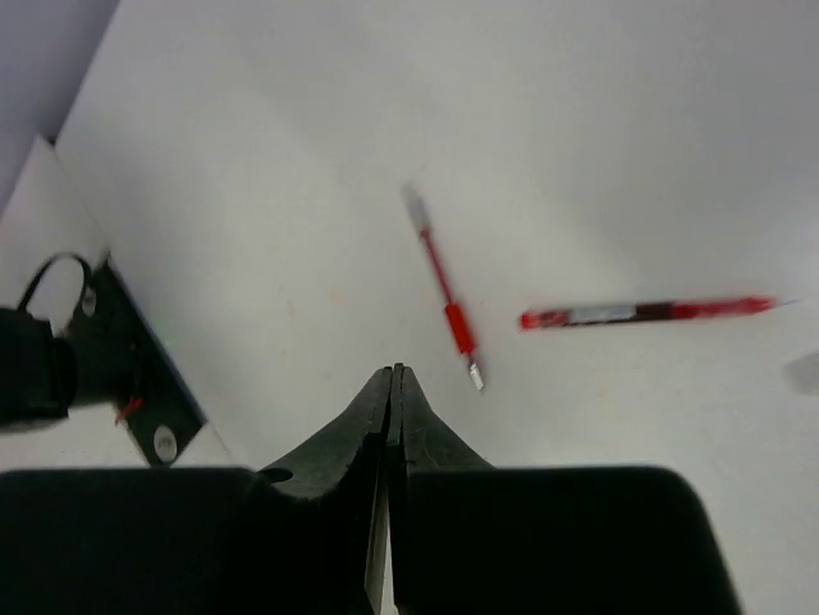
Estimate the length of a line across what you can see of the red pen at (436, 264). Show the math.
True size: about 13.2 cm
Endpoints: (407, 184), (482, 389)
Apparent size = sqrt((482 - 407)^2 + (389 - 184)^2) = 218 px
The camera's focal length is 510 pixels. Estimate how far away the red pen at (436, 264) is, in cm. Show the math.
Depth = focal length * true size / apparent size = 510 * 13.2 / 218 = 30.9 cm
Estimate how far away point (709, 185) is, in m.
0.234
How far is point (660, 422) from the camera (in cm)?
24.6
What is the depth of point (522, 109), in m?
0.277
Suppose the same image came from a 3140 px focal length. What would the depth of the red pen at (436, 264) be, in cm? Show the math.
Depth = focal length * true size / apparent size = 3140 * 13.2 / 218 = 190.1 cm
